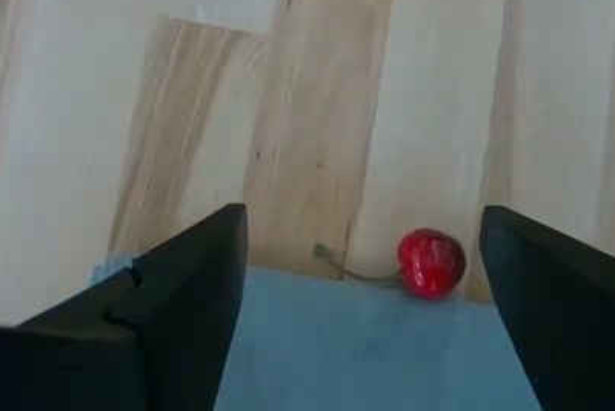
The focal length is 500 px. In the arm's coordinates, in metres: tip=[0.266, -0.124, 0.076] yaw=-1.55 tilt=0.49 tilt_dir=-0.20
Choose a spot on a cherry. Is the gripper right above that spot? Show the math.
Cherry: pixel (432, 263)
Where the gripper would land: (325, 217)
Error right in the image ≈ 0.035 m
Error up in the image ≈ -0.016 m
Image right, in the arm's axes = (cos(yaw), sin(yaw)) = (cos(-1.55), sin(-1.55)) = (0.021, -1.000)
Image up, in the arm's axes = (-sin(yaw), cos(yaw)) = (1.000, 0.021)
Move = error right · image right + error up · image up = 0.035 · (0.021, -1.000) + (-0.016) · (1.000, 0.021) = (-0.015, -0.035) m
Target = tip + move = (0.266, -0.124) + (-0.015, -0.035) = (0.251, -0.159) m
Length of the move = √((-0.015)² + (-0.035)²) = 0.038 m
Lined up (within 0.02 m)? 0.038 ≥ 0.02, so no
